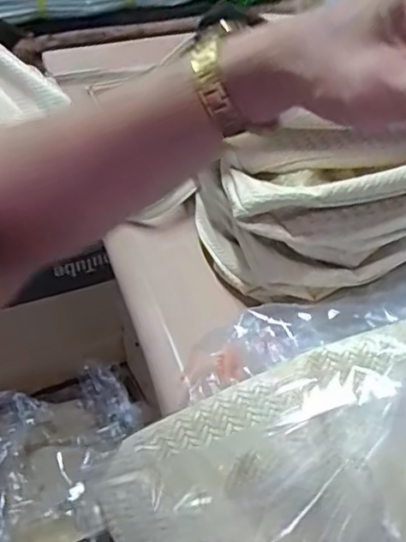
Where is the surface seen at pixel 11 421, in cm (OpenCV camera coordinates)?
(-28.8, 22.7, 94.7)

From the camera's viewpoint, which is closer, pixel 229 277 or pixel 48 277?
pixel 229 277

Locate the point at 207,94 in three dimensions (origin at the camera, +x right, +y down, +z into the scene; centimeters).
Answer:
(0.2, -7.6, 25.7)

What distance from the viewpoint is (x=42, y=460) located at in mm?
932

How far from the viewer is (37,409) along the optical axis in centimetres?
97.1

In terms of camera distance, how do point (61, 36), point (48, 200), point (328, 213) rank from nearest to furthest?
point (48, 200), point (328, 213), point (61, 36)

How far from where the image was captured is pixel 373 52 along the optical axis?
7.51 inches

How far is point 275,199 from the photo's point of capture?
0.508 metres

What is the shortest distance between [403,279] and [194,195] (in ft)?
0.887

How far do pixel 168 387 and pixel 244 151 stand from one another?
0.259 meters

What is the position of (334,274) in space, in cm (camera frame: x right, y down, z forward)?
(12.6, 0.3, 56.0)

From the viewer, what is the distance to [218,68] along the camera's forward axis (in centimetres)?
25.6

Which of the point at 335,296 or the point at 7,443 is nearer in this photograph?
the point at 335,296

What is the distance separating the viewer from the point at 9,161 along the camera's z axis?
1.005ft

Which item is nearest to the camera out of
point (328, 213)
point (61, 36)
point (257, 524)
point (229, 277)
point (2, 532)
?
point (257, 524)

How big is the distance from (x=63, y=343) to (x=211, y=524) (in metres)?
0.633

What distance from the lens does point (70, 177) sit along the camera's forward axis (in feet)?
0.985

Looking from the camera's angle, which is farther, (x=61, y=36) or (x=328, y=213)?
(x=61, y=36)

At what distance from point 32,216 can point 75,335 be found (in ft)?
2.214

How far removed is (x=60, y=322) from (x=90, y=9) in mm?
697

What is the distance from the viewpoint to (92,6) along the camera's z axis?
1.263 meters

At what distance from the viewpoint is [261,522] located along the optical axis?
0.369 metres

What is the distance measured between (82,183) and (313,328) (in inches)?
13.57
